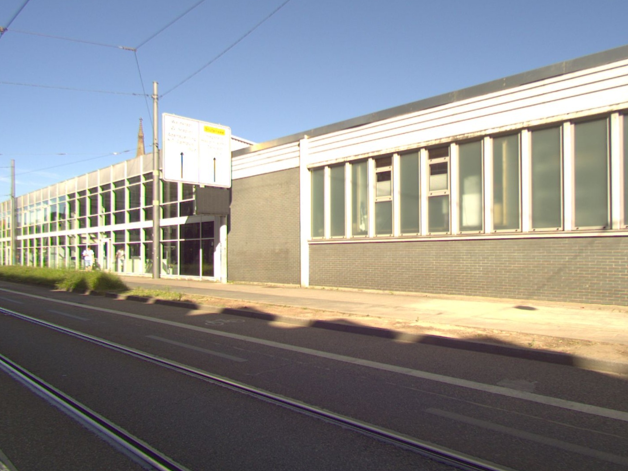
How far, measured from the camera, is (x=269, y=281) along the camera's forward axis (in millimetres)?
18558

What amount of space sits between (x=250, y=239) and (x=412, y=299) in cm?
880

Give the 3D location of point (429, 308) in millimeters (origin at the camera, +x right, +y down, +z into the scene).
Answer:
(2938, 1788, 11018)

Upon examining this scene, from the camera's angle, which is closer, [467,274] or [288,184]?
[467,274]

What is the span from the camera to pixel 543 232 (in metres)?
11.0

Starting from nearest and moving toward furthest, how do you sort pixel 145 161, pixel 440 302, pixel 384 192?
pixel 440 302
pixel 384 192
pixel 145 161

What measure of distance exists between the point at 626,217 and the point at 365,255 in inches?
301

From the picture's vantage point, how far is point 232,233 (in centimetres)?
2050

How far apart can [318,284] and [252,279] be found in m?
3.98

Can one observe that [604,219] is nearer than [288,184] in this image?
Yes

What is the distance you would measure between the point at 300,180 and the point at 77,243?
81.3 feet

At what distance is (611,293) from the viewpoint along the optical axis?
9.77 metres

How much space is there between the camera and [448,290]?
1274cm

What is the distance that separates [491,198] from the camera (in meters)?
12.0

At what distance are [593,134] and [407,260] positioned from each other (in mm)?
6019

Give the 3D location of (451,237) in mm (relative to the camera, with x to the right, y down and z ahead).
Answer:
(4006, 47, 12722)

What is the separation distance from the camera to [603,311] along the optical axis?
9735mm

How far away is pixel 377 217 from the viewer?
14680mm

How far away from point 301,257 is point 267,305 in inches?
186

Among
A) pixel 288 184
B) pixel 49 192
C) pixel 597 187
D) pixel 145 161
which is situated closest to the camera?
pixel 597 187

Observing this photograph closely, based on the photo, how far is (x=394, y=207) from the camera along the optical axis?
46.6ft

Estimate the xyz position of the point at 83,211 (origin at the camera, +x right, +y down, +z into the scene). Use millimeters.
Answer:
(-20516, -2042, 41317)

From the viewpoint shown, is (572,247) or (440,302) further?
(440,302)
